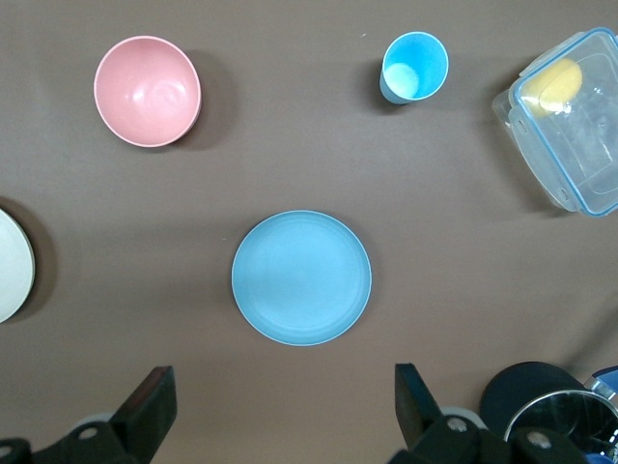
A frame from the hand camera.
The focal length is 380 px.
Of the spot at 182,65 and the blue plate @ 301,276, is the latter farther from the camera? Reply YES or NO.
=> YES
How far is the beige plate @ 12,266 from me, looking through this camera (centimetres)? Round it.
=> I'd say 53 centimetres.
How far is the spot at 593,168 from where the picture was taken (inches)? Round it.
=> Roughly 18 inches from the viewpoint.
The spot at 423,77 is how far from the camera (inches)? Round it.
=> Roughly 19 inches.
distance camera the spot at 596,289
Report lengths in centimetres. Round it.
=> The spot at 596,289 sits about 55 centimetres away.
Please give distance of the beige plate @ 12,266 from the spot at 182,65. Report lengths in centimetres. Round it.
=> That's roughly 38 centimetres.
